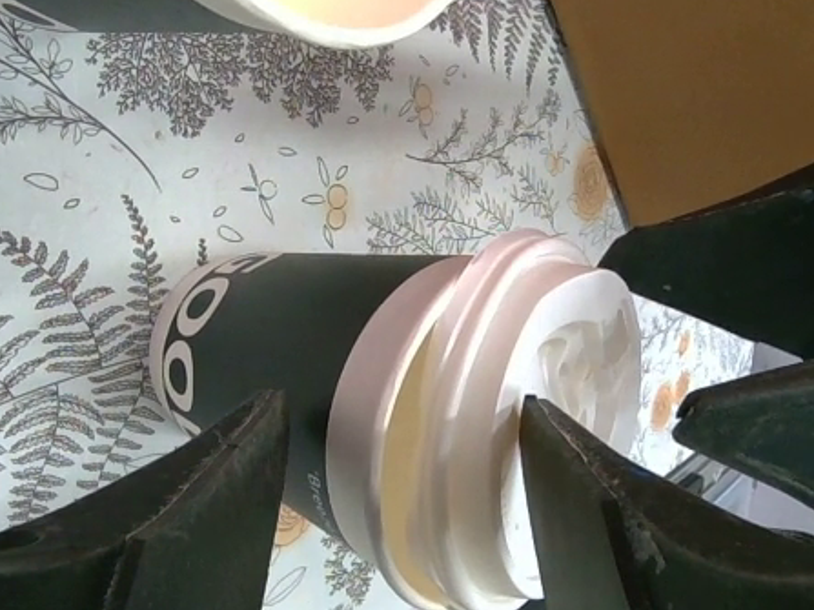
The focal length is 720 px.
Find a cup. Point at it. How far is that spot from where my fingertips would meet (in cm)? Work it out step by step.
Where the fingertips would meet: at (403, 411), depth ≈ 14.9 cm
Cup: at (407, 359), depth ≈ 13.4 cm
Forward = object depth - fingertip depth = 13.4 - 14.9 = -1.5 cm
Right of the fingertips ≈ 0.1 cm
Down from the fingertips ≈ -1.2 cm
Straight-line distance = √(forward² + right² + down²) = √((-1.5)² + 0.1² + (-1.2)²) = 1.9 cm
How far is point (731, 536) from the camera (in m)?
0.076
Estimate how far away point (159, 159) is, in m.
0.207
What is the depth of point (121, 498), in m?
0.089
